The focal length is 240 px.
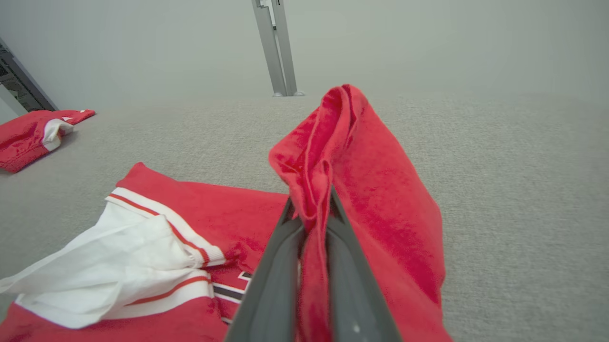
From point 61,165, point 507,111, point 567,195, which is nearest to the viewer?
point 567,195

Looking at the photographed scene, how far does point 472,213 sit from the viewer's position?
18.5 centimetres

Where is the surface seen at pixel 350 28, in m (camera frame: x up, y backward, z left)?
(0.353, -0.582, -0.117)

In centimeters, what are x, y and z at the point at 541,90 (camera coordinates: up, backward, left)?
(20.6, -58.6, -62.1)

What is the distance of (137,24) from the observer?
2.208 feet

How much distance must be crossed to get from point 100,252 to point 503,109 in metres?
0.44

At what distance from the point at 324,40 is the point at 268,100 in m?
0.33

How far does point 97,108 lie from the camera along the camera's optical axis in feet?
3.02

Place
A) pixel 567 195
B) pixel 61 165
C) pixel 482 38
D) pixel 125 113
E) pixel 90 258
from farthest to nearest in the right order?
pixel 482 38, pixel 125 113, pixel 61 165, pixel 567 195, pixel 90 258

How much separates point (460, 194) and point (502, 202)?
3.1 centimetres

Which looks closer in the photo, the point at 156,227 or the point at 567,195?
the point at 156,227

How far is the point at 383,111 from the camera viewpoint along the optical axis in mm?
321

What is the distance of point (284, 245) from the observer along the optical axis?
73 millimetres

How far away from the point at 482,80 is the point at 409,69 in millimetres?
188

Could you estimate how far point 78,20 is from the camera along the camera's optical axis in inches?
27.21

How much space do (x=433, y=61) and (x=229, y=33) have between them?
1.810ft

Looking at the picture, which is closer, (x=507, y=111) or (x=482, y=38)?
(x=507, y=111)

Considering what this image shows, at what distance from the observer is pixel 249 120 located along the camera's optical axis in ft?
1.12

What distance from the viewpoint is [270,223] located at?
0.19 metres

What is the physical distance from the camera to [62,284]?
0.15 meters

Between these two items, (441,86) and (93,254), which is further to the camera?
(441,86)

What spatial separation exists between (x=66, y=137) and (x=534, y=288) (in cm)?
64.6

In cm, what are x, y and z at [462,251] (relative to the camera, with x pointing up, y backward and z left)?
(-5.9, -16.4, -11.2)
